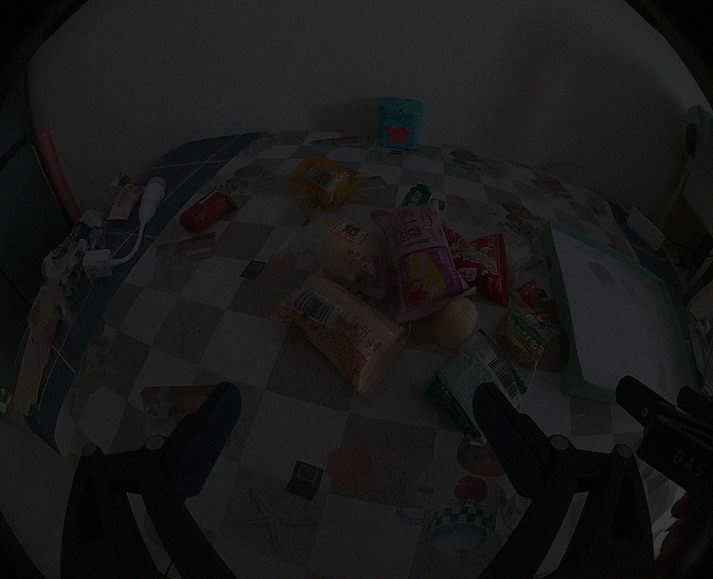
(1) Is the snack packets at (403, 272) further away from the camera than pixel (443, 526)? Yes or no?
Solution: Yes
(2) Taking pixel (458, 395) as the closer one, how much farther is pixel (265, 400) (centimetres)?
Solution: 2.5 centimeters
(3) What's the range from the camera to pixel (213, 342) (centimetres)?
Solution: 21.7 centimeters
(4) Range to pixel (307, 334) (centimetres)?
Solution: 21.1 centimeters
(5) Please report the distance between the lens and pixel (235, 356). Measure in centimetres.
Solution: 21.1 centimeters
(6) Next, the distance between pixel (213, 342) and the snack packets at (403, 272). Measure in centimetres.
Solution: 17.3 centimeters
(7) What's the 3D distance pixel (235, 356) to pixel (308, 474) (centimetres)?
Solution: 11.2 centimeters
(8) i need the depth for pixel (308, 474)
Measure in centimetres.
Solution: 15.9 centimeters
